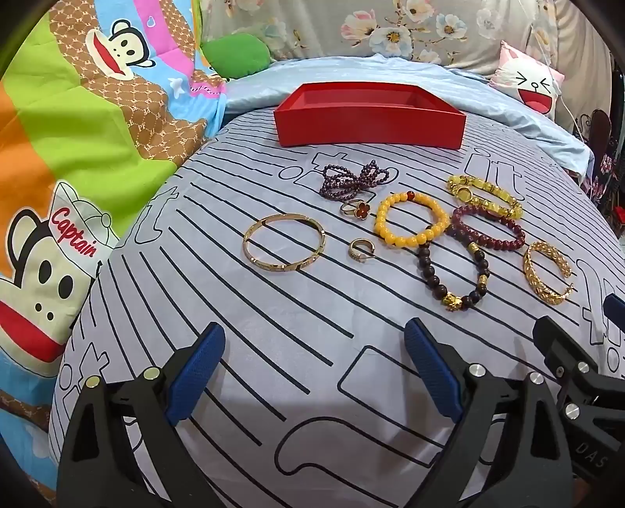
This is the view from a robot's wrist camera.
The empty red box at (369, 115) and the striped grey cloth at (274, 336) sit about 0.253 m from each other.
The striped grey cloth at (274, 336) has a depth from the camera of 0.126 m.
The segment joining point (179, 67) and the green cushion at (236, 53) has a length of 0.534 m.
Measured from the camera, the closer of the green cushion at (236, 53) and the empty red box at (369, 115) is the empty red box.
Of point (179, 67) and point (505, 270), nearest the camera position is point (505, 270).
